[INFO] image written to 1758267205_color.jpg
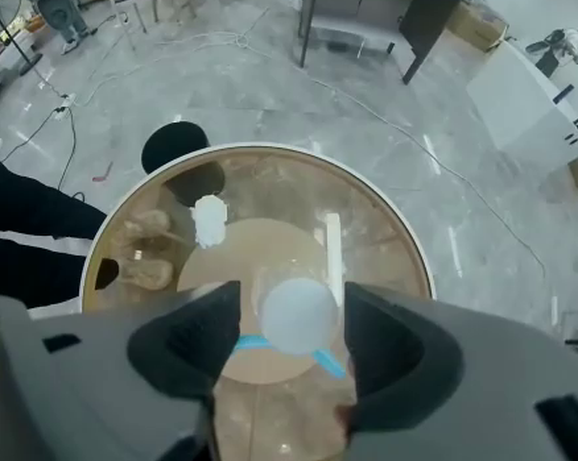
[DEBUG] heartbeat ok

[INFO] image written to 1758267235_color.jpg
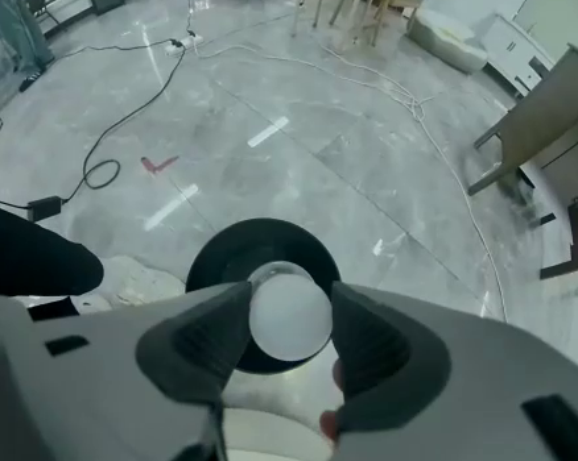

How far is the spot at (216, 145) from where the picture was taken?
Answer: 23.3 in
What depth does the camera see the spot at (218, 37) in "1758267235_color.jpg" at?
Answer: 30.6 in
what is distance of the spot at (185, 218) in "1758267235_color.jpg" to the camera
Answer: 20.5 in
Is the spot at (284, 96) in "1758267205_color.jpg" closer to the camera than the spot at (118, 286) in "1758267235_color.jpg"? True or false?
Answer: False
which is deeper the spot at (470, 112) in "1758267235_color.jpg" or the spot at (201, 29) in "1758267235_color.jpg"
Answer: The spot at (470, 112) in "1758267235_color.jpg"
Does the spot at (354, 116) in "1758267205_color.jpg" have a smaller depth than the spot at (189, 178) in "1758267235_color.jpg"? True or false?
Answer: False
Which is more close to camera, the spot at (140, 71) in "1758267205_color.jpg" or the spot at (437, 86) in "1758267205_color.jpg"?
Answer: The spot at (140, 71) in "1758267205_color.jpg"
